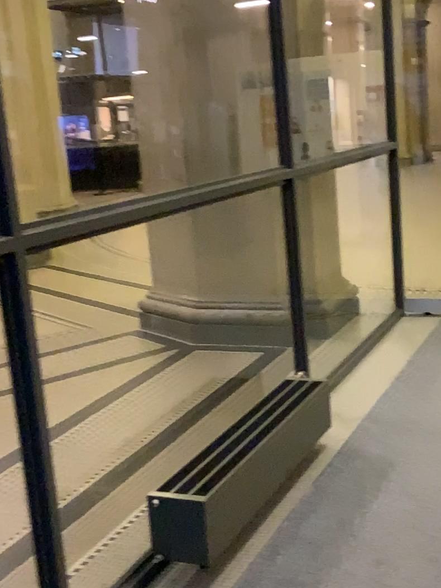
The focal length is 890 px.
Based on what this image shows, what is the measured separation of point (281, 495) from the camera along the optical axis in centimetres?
323

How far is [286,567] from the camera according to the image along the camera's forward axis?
8.97 ft

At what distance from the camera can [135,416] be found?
4.27 meters

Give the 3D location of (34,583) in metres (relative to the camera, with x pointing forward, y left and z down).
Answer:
(2.55, 0.52, 0.81)

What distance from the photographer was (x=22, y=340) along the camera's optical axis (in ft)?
7.33

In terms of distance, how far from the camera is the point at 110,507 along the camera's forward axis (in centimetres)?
332

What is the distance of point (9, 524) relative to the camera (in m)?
3.25

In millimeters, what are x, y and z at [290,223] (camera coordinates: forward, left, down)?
(3984, -315, -319)

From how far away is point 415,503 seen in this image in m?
3.06

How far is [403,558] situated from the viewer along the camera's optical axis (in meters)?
2.71

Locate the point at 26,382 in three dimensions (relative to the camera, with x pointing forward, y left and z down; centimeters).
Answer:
(224, 48, 22)

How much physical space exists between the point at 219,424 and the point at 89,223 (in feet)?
3.42

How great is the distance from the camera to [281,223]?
3967 mm
